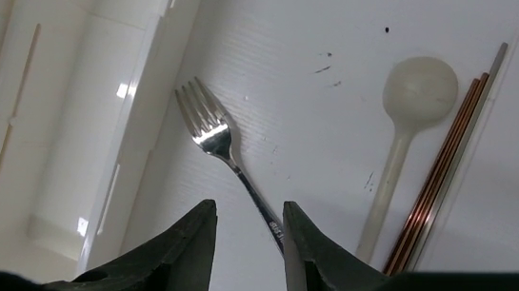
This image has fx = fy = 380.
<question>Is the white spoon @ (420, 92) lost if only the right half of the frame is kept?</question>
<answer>No.</answer>
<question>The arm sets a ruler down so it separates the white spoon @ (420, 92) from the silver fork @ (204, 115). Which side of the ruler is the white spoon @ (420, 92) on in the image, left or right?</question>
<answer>Right.</answer>
